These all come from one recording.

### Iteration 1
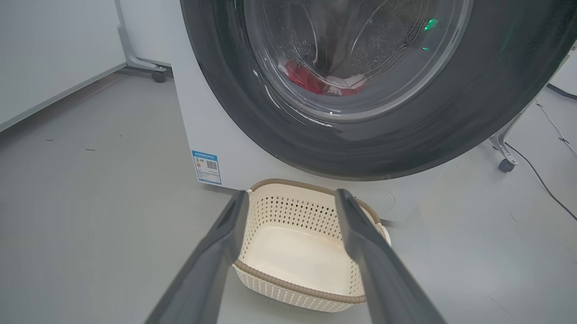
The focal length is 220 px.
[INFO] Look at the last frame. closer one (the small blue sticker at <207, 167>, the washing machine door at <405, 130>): the washing machine door

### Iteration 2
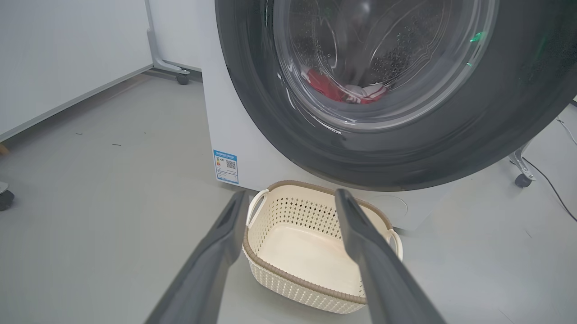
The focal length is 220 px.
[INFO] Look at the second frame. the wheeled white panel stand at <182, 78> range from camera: 1.12 metres

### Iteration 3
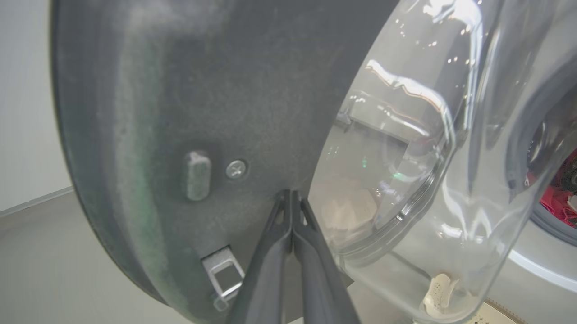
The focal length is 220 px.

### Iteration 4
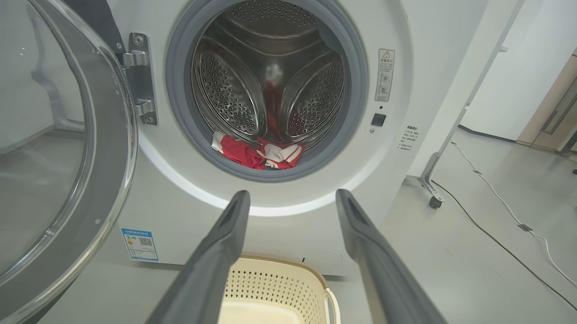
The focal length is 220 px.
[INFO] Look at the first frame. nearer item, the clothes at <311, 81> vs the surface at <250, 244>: the clothes at <311, 81>
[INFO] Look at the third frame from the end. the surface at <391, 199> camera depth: 0.53 metres
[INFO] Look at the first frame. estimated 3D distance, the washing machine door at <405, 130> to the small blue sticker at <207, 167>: 0.45 metres
